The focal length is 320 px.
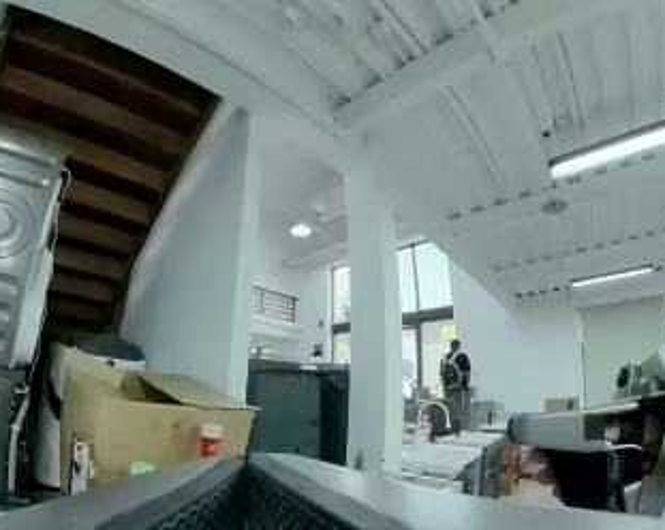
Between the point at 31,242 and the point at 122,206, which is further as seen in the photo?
the point at 122,206

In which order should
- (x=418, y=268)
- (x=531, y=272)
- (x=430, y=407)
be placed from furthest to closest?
(x=418, y=268) → (x=531, y=272) → (x=430, y=407)

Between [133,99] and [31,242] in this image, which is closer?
[31,242]

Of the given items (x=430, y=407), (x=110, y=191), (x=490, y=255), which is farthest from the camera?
(x=490, y=255)

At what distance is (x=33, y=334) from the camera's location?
761 millimetres

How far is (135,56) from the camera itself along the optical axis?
144.0 centimetres

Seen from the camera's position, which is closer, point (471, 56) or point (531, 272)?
point (471, 56)

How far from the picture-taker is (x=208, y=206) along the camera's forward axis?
179.0 centimetres

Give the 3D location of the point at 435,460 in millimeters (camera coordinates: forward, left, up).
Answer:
(1698, -640, -1082)

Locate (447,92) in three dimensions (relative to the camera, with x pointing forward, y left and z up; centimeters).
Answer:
(202.3, -77.0, 108.5)

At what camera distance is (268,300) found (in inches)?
213.25

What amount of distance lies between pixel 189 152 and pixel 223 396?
5.033 ft

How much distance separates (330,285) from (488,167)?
4.191 meters

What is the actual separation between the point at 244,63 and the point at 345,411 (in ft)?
6.789

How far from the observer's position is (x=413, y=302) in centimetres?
718.6

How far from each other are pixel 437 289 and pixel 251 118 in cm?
629.1

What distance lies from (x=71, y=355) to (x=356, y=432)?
1540 millimetres

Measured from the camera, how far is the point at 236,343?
4.266 ft

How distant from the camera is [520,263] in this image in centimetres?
478.5

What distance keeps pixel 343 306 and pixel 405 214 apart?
11.231 ft

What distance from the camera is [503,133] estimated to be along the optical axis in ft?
7.872

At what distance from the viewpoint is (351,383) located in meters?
1.867

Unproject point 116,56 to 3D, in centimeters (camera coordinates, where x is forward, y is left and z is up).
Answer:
(134.8, 107.0, 118.8)
